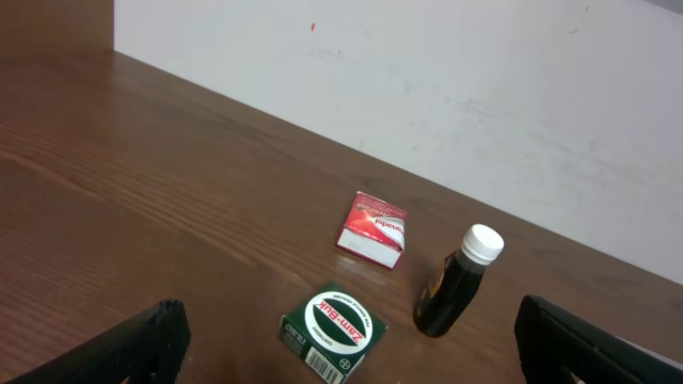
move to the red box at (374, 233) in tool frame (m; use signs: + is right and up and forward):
(0.031, -0.129, 0.243)
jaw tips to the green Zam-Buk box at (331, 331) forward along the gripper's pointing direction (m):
0.115
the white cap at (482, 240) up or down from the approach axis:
down
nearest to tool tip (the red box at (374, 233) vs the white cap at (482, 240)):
white cap
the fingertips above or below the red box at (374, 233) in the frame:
below
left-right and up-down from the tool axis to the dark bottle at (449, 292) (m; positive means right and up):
(0.091, -0.136)
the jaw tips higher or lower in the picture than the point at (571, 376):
higher
